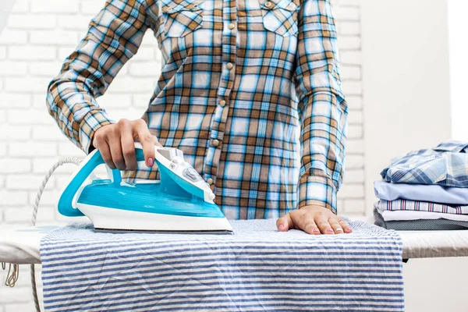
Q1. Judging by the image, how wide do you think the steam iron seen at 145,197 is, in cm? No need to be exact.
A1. 13 cm

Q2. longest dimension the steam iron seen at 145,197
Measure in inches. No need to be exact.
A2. 10 in

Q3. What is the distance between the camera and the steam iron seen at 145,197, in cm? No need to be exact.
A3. 122 cm

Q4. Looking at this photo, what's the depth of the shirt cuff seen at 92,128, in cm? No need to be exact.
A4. 135 cm

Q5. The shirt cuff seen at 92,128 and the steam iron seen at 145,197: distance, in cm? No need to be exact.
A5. 21 cm

